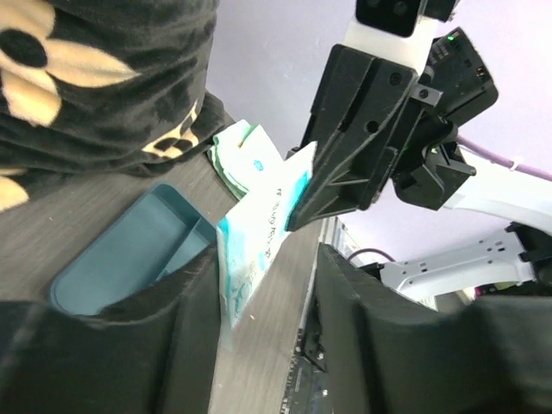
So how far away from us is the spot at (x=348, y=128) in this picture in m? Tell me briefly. Depth: 0.210 m.
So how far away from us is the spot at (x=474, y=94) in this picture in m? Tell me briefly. Depth: 0.267 m.
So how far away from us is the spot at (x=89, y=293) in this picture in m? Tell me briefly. Depth: 0.346 m.
